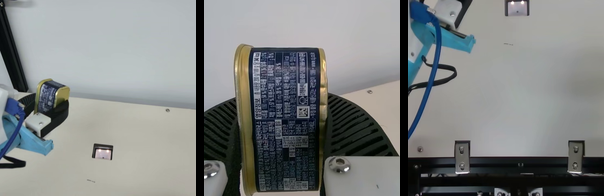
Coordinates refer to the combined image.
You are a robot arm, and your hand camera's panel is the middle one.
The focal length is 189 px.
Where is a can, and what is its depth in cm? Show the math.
Position in the image: (283, 121)
Opposite edges: (278, 48), (287, 191)
Size in pixels = √((287 - 278)² + (191 - 48)²) = 143 px
True size ≈ 8.1 cm
Distance = focal length × true size / size in pixels = 189 × 8.1 / 143 = 10.7 cm
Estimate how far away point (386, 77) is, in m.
0.663
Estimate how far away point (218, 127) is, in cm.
9.6
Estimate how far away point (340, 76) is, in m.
0.578
